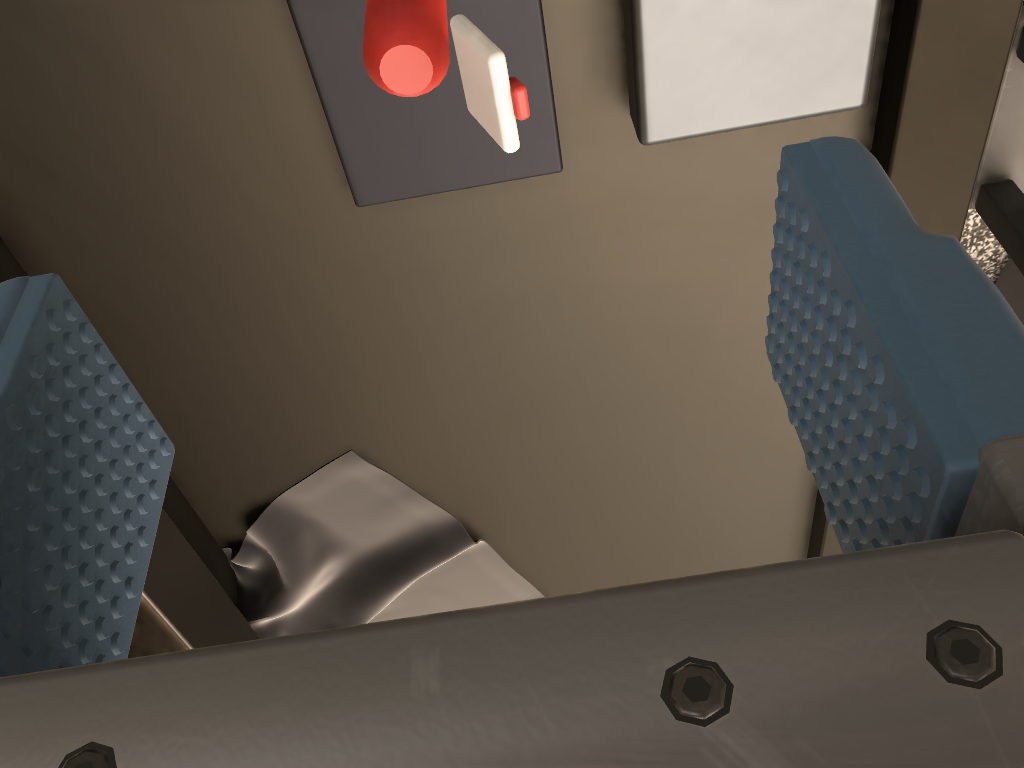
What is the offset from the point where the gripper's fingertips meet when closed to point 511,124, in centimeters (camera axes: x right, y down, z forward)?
(1.0, -6.1, 11.7)

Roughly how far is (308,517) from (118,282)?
0.651ft

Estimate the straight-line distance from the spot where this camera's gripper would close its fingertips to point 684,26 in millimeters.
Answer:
237

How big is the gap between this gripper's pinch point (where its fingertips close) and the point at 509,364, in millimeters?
347

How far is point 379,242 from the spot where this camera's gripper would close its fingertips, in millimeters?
293

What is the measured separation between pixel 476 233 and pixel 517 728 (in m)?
0.365

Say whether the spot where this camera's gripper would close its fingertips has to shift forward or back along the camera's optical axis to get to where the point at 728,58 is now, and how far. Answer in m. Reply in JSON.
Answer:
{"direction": "forward", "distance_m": 0.203}

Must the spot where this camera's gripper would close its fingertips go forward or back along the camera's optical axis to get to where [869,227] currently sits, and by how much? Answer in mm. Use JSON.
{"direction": "back", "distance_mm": 31}

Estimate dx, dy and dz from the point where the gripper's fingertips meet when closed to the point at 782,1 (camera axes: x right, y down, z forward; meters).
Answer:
(0.106, -0.125, 0.189)

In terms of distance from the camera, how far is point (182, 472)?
0.521 meters

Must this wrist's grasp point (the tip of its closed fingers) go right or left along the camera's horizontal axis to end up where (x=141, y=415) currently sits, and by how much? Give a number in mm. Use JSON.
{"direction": "left", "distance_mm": 45}

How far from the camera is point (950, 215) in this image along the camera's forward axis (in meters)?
0.403

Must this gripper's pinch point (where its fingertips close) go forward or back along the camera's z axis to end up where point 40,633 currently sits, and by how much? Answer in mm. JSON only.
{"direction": "back", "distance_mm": 27}

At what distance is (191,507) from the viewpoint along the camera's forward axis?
54.1 centimetres

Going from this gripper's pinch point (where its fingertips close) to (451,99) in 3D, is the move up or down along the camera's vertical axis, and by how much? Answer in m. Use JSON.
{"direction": "up", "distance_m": 0.101}

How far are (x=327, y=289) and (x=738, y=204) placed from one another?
0.195 m

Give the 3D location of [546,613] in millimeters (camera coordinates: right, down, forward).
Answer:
(3, 17, 67)

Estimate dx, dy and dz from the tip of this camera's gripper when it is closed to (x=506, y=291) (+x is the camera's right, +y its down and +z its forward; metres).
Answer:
(0.008, -0.035, 0.310)

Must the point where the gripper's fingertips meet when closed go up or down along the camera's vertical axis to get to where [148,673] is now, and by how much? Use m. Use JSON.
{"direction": "down", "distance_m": 0.032}

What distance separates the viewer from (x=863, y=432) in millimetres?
98
